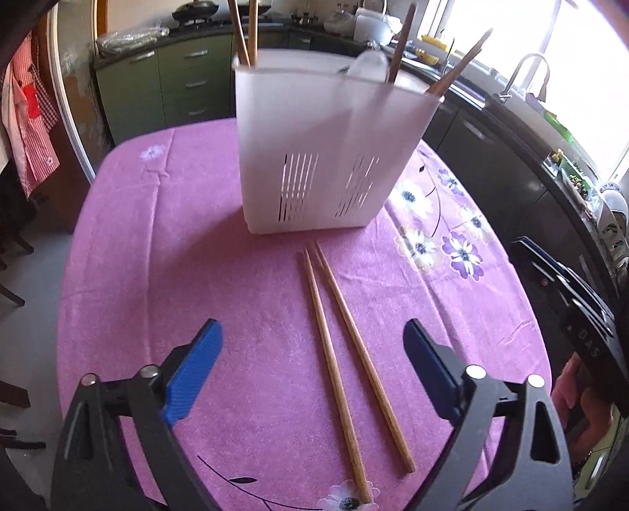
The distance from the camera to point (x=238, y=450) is 131 mm.
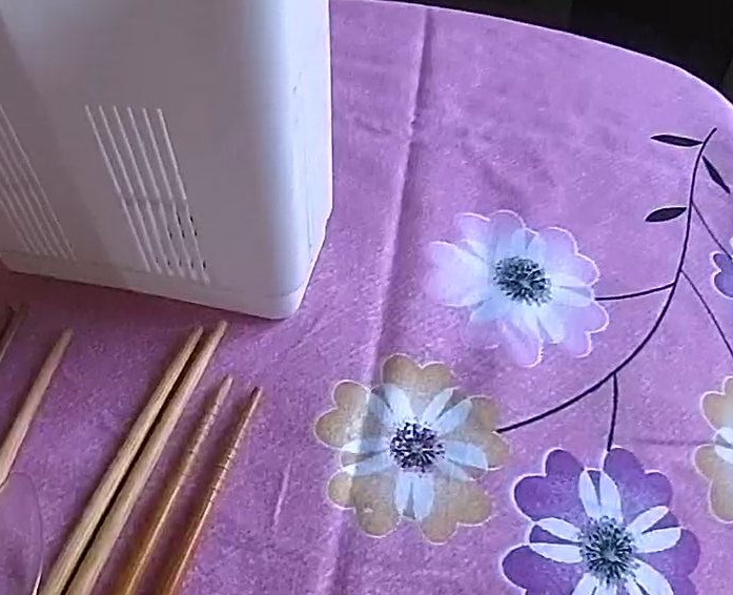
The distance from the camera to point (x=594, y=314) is 244 mm.
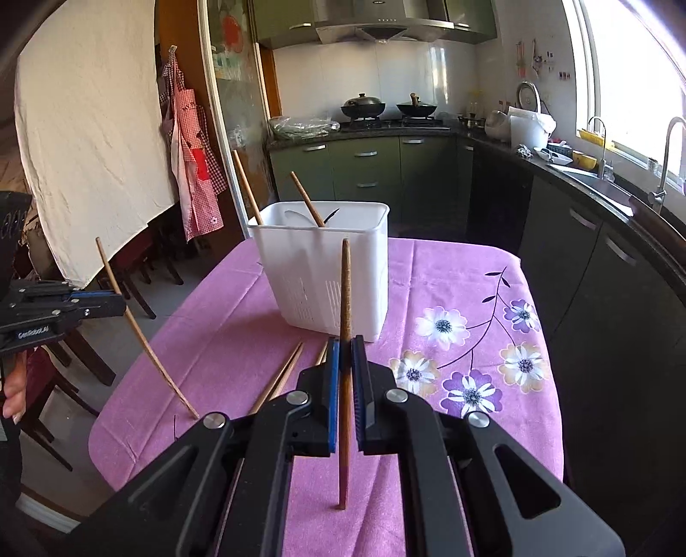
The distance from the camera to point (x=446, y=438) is 66 mm.
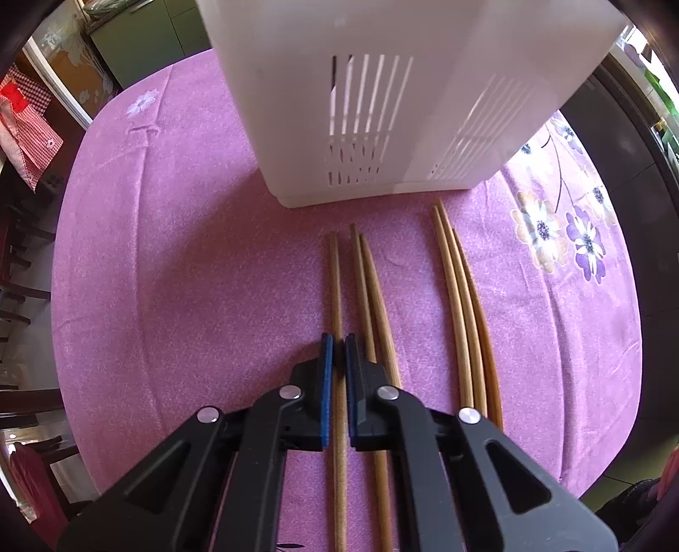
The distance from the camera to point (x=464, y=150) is 102 mm.
